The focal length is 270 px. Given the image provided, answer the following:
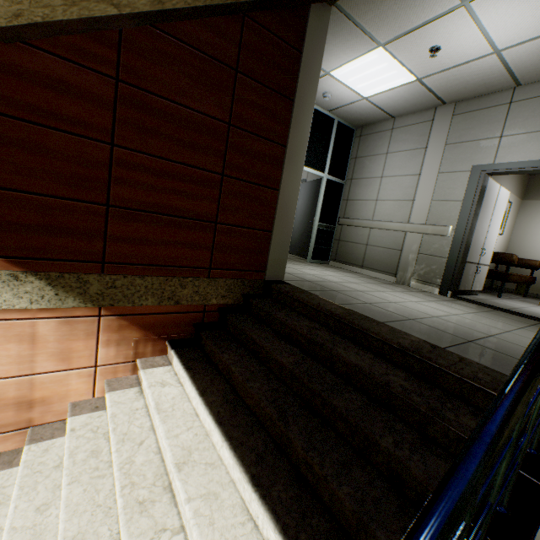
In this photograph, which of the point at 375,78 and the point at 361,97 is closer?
the point at 375,78

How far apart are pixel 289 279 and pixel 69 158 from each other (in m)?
2.64

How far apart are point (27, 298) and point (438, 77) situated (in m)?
5.79

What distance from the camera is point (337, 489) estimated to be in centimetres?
130

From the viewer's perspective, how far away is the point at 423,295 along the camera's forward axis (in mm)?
4289

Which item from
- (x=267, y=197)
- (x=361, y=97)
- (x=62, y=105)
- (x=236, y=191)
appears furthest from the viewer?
(x=361, y=97)

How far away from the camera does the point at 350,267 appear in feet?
20.7

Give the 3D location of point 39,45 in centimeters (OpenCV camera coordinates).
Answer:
(-162, -157, 190)

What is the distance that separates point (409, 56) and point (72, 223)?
15.3ft

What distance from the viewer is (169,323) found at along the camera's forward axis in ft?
9.36

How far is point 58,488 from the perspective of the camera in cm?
191

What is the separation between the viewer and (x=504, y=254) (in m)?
5.70

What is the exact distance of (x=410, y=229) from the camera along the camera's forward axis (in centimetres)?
516

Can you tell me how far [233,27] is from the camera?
2570 millimetres

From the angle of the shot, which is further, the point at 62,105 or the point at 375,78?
the point at 375,78

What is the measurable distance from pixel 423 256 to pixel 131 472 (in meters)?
5.19

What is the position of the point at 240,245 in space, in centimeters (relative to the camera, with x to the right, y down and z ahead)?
(-35, -28, 312)

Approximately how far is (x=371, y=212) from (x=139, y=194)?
4.92 meters

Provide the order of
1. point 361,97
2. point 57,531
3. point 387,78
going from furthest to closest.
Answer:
point 361,97 > point 387,78 > point 57,531

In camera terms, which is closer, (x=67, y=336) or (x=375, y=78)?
(x=67, y=336)

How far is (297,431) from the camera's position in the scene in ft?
5.32

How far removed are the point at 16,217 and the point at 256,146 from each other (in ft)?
7.26

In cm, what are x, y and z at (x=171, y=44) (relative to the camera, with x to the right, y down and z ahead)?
(-85, -195, 233)
